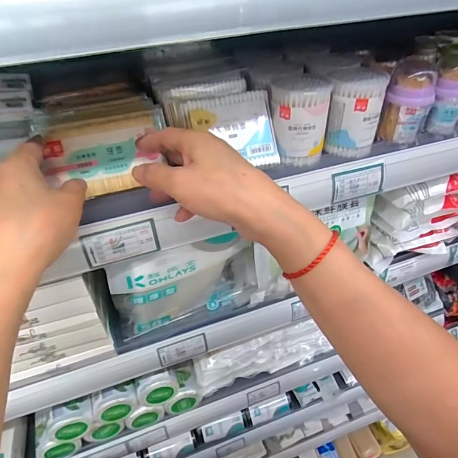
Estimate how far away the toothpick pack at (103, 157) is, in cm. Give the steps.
Opposite edges: (43, 146), (164, 125)
Actual size ≈ 12.0 cm
Apparent size = √((164 − 43)² + (146 − 125)²) = 123 px
Focal length ≈ 360 px
Distance from the camera = focal length × actual size / apparent size = 360 × 12.0 / 123 = 35.1 cm
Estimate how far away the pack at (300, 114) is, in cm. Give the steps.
Opposite edges: (302, 74), (302, 165)
Actual size ≈ 9.4 cm
Apparent size = 165 − 74 = 91 px
Distance from the camera = focal length × actual size / apparent size = 360 × 9.4 / 91 = 37.2 cm
